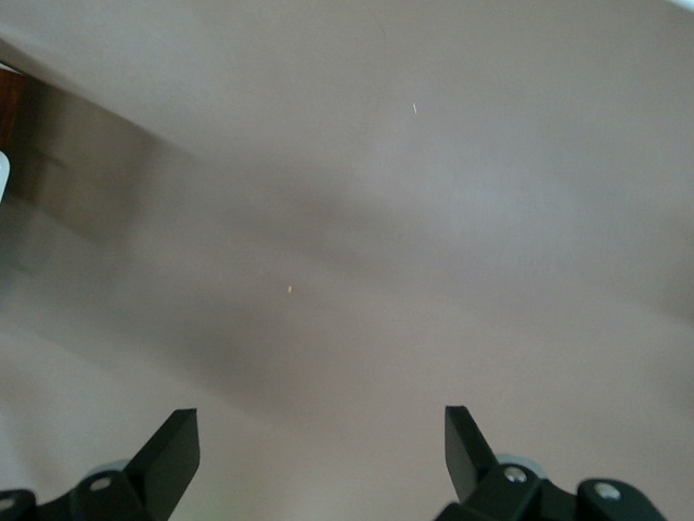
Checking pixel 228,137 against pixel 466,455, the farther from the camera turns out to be pixel 228,137.
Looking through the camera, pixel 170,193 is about 560 mm away.
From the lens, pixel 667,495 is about 536 mm away.
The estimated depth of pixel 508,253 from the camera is 513 mm.
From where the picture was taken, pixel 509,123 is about 487 mm away.
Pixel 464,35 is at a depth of 477 mm.
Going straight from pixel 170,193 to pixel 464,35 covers 416 mm.
